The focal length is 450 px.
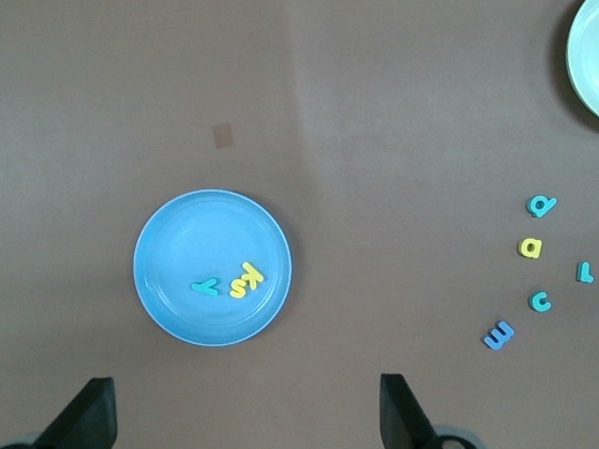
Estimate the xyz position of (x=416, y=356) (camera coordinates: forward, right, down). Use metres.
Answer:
(0.597, 0.153, 0.173)

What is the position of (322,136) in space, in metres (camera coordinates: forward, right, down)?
(0.569, 0.029, -0.112)

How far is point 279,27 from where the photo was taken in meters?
0.555

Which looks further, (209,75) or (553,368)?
(553,368)

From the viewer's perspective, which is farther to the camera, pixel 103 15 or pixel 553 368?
pixel 553 368

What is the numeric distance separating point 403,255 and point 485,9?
1.070 ft

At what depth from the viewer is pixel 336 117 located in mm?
568

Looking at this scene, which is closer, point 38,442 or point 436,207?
point 38,442

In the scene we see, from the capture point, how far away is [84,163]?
56.0 centimetres

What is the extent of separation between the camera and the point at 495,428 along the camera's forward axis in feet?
1.999

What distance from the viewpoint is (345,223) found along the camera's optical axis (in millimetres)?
580

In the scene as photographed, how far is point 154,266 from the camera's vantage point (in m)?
0.563

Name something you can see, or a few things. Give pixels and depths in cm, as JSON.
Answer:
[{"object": "blue plate", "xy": [165, 281], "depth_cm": 56.9}]

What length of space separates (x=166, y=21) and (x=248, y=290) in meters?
0.356

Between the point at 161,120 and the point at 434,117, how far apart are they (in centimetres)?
34.8

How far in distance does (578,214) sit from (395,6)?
1.165 ft

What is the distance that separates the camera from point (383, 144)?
0.573 metres

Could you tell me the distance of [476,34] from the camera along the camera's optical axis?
0.565 meters
